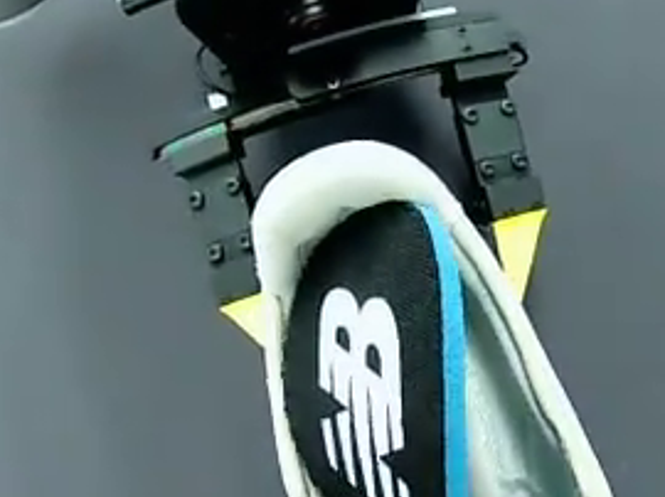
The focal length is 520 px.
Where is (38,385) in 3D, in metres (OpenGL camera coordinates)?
(-0.177, -0.064, -0.263)

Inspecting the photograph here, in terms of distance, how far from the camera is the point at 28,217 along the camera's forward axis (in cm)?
30.1

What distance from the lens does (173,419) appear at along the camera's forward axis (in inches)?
9.16

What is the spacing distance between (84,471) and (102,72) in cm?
24.9

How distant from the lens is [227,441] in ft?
0.730

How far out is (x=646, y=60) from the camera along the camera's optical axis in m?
0.228

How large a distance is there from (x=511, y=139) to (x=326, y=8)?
82 millimetres

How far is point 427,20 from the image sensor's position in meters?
0.165

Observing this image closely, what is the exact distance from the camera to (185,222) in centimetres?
26.1

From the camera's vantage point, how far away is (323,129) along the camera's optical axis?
25.5 centimetres

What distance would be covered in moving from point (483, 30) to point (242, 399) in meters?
0.180

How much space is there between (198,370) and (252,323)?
0.231ft

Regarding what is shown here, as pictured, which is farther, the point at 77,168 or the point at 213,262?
the point at 77,168

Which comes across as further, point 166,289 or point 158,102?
point 158,102

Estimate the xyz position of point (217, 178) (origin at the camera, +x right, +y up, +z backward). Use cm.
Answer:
(-4.1, 2.6, -18.3)

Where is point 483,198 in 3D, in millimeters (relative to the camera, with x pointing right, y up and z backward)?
(52, 19, -177)

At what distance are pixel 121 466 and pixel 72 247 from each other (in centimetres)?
12.7

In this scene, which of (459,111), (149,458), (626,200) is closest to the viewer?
(459,111)

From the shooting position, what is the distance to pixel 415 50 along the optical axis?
0.166m

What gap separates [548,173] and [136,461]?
0.788 feet

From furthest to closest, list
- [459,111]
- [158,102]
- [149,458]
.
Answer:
[158,102] > [149,458] > [459,111]

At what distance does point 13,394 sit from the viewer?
268 mm

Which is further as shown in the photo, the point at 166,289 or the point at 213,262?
the point at 166,289
